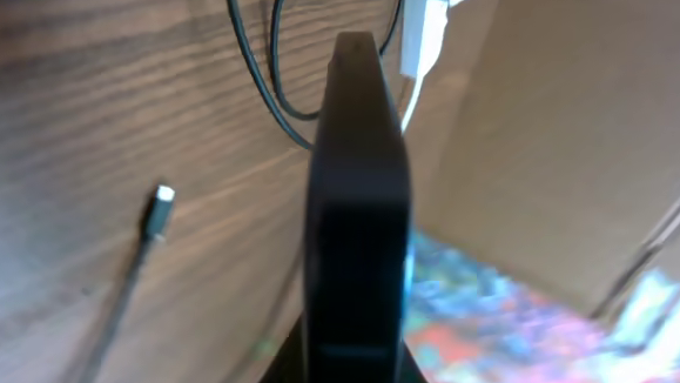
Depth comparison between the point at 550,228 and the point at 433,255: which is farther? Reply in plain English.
The point at 433,255, it's more distant.
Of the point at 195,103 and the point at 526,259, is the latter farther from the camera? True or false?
True
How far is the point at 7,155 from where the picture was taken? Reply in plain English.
The camera is 13.5 cm from the point at 7,155.
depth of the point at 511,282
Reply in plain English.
The depth is 93.2 cm.
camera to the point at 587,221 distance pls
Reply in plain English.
Somewhere near 79.6 cm.
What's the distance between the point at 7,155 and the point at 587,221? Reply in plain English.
Somewhere around 91.7 cm.
